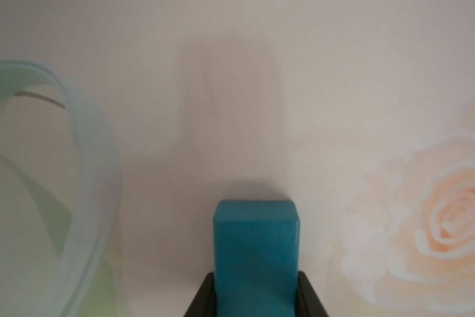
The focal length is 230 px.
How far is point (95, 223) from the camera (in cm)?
9.5
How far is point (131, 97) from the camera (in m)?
0.083
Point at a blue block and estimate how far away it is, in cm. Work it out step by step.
Position in the image: (256, 227)
Endpoints: (215, 284), (296, 284)
Span in pixels = 296 - 215 = 81 px
True span ≈ 2.8 cm
Distance = focal length · true span / span in pixels = 230 · 2.8 / 81 = 8.0 cm
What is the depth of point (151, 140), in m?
0.086
